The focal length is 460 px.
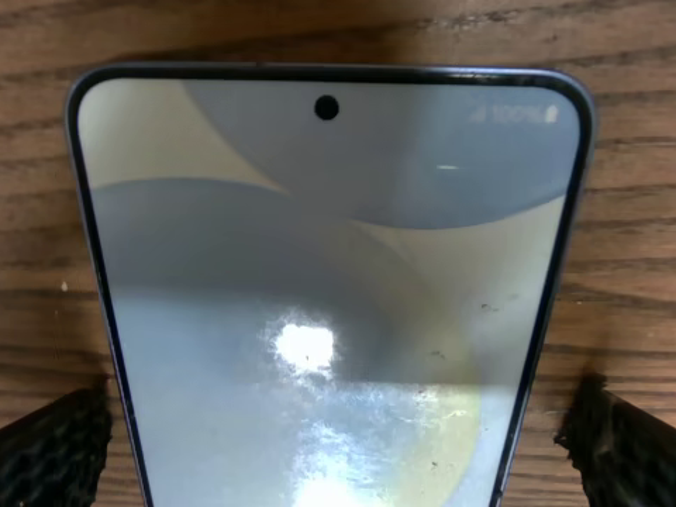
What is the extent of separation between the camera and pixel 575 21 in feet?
0.220

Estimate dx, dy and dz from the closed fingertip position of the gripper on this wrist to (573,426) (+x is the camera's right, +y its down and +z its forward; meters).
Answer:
(0.053, 0.002, 0.001)

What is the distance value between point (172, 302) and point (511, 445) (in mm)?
73

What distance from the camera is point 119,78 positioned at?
6.4 cm

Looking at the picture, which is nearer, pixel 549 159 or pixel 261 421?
pixel 549 159

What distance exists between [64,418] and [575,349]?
9.5 centimetres

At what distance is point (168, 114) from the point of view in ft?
0.214

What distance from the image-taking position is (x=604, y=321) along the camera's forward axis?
0.088 m

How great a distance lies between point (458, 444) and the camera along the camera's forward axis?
0.306 feet

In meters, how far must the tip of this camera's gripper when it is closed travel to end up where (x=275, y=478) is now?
0.017

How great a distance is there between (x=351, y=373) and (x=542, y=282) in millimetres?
37

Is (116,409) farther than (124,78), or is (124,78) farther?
(116,409)

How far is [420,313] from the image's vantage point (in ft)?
0.262

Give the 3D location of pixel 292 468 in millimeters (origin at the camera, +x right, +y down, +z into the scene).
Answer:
(-10, 45, 96)

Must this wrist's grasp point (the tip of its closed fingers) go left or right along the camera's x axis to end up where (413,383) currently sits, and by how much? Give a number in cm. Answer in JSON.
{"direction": "right", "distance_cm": 1.8}

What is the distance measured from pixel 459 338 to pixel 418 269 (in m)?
0.016

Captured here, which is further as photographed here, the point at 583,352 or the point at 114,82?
the point at 583,352

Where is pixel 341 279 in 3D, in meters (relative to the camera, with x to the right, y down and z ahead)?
(0.001, 0.004, 0.077)

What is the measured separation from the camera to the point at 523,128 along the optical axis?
0.217ft

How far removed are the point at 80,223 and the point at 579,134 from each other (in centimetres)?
8.1

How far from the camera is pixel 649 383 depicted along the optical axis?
0.094 meters

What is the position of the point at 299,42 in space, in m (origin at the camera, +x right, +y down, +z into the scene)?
(-0.006, -0.031, 0.067)

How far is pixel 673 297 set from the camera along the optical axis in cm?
8.6

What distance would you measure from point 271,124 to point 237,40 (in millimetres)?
14
